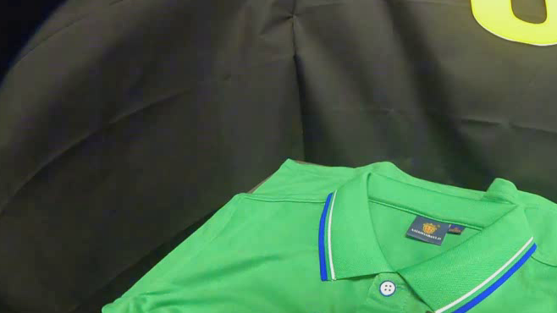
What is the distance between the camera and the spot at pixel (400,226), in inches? 7 in.
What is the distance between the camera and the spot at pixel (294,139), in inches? 33 in.
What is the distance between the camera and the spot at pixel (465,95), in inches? 24 in.
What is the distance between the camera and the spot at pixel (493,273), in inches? 5 in.
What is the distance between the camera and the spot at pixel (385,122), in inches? 30 in.
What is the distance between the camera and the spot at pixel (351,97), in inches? 30 in.
